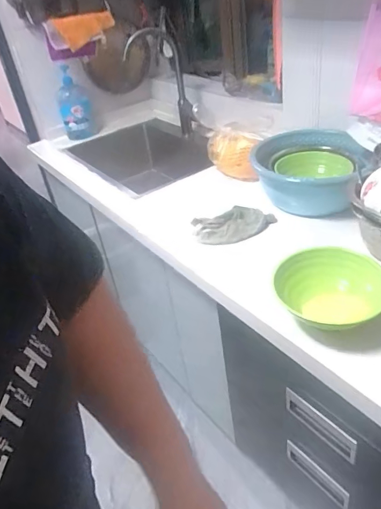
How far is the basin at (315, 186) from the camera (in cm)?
106.8
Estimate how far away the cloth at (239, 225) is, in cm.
100.8
